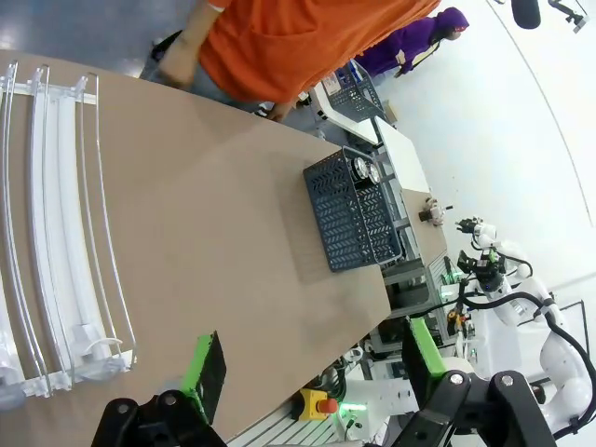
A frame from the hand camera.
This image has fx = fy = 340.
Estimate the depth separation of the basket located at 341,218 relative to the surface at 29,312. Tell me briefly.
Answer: Roughly 0.526m farther from the camera.
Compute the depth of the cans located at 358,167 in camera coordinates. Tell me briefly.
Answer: 0.806m.
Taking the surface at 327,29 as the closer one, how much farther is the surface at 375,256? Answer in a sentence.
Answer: It's 0.210m farther away.
